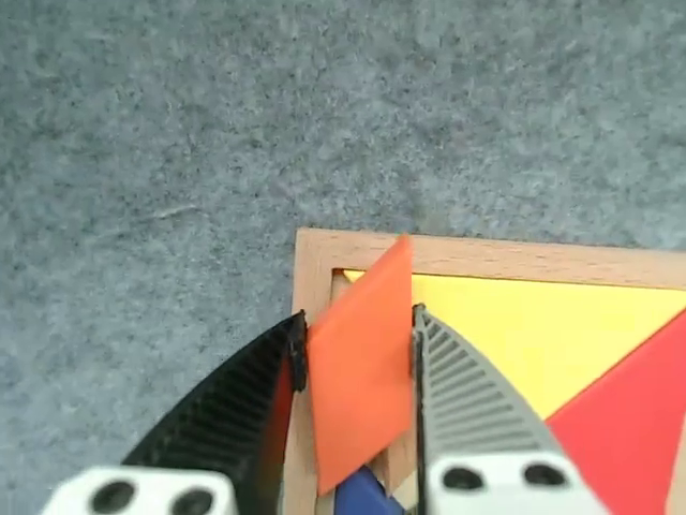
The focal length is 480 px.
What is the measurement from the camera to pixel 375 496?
0.138 meters

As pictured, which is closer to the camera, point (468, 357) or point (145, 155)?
point (468, 357)

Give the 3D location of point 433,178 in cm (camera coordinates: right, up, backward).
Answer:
(2.5, 2.2, -13.5)

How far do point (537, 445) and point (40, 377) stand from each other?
13.6cm

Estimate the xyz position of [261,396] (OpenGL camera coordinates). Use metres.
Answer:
(-0.017, -0.028, -0.099)

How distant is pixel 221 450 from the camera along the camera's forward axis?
0.084 metres

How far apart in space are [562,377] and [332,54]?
107 mm

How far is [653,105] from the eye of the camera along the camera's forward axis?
13.3 cm

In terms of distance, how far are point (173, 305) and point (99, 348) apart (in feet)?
0.083

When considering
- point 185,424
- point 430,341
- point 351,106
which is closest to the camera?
point 185,424

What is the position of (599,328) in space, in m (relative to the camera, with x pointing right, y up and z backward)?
(0.070, -0.019, -0.131)

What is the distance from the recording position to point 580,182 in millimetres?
135

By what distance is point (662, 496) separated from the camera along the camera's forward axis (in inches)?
5.52

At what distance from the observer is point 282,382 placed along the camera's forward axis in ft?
0.354

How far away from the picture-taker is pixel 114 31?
0.422 ft

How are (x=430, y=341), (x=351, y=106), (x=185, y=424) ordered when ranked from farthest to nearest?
(x=351, y=106), (x=430, y=341), (x=185, y=424)

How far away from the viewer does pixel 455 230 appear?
13.7cm

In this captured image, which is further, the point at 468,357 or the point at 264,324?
the point at 264,324

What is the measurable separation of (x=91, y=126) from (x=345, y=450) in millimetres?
111

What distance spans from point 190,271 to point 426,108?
0.080 m

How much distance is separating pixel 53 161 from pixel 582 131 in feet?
0.477

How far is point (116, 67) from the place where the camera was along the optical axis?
13.0cm
